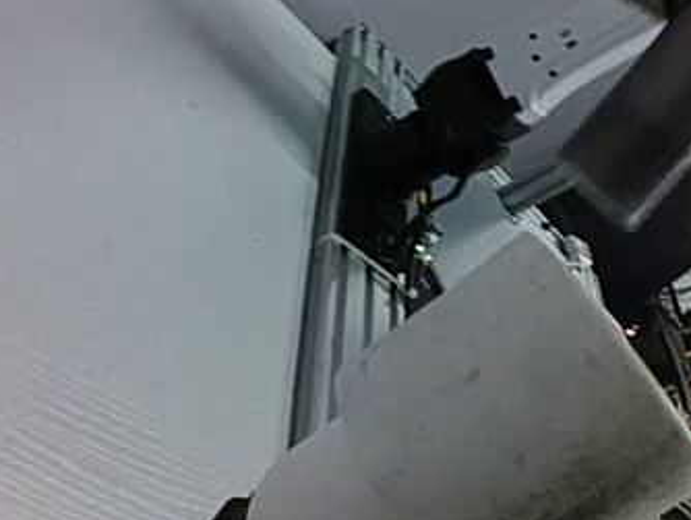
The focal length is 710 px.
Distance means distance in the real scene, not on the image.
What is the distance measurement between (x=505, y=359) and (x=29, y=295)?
0.304m

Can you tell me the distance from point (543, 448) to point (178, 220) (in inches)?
15.13

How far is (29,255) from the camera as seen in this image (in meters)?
0.331

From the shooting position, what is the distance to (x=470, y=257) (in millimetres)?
719

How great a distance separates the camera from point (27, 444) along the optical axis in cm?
28.9

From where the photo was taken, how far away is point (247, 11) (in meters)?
0.595

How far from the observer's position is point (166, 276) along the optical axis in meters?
0.402

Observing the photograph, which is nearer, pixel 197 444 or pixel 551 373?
pixel 551 373

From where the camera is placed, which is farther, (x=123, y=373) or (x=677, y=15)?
(x=123, y=373)

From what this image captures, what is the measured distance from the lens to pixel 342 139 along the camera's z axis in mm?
607

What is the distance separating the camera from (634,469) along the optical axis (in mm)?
64

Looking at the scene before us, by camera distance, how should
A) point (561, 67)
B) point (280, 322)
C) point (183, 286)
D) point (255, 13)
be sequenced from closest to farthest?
point (183, 286) < point (280, 322) < point (561, 67) < point (255, 13)

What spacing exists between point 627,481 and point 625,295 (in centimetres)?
174.5

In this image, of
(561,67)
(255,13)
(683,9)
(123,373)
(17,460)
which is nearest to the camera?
(683,9)

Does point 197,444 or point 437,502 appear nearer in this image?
point 437,502

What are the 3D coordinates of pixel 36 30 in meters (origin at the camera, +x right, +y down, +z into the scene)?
(-0.192, -0.133, 0.387)

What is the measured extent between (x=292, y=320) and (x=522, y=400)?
1.354 ft

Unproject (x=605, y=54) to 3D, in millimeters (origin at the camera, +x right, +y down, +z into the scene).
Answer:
(194, -152, 486)

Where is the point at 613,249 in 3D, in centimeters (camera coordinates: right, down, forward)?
(66.0, -1.7, 165.6)

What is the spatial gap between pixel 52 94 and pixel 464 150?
0.307 m

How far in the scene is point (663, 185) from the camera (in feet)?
0.339

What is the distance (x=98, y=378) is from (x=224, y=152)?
21.1cm

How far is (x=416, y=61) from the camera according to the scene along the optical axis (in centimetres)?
74.8
